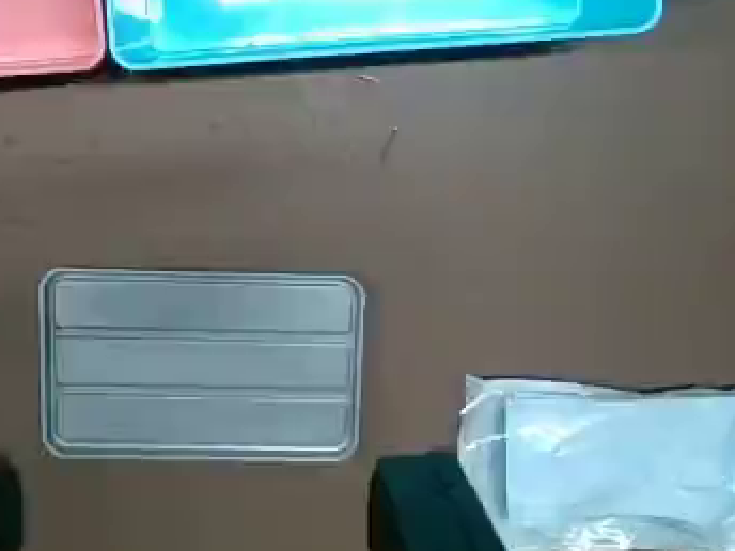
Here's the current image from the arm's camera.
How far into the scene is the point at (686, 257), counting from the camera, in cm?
approximately 63.9 cm

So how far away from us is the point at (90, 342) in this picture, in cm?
approximately 59.9 cm

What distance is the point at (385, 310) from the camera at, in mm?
approximately 621 mm

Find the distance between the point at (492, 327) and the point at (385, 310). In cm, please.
approximately 8.0 cm

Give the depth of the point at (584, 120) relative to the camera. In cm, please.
approximately 60.5 cm

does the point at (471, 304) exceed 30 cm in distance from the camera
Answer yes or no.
yes

